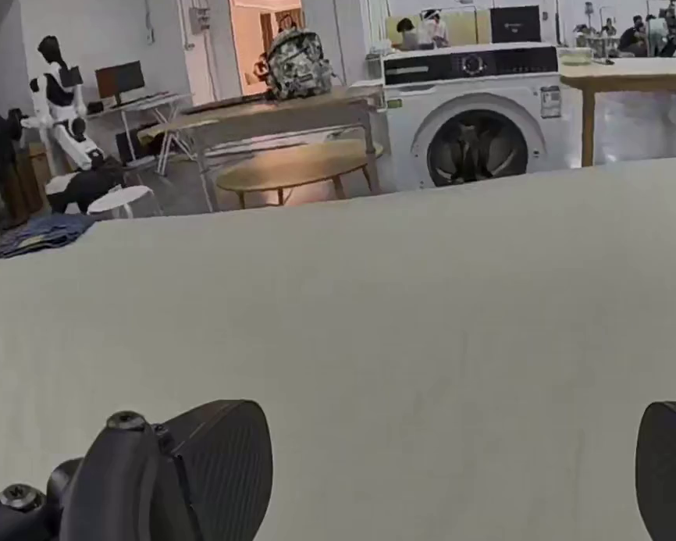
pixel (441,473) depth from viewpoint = 345 mm.
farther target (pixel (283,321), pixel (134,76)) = Pixel (134,76).
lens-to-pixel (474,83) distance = 1262 mm.
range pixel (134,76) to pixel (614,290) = 6067 mm.
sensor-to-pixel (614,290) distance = 483 mm.
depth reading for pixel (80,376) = 553 mm.
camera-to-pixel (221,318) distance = 637 mm.
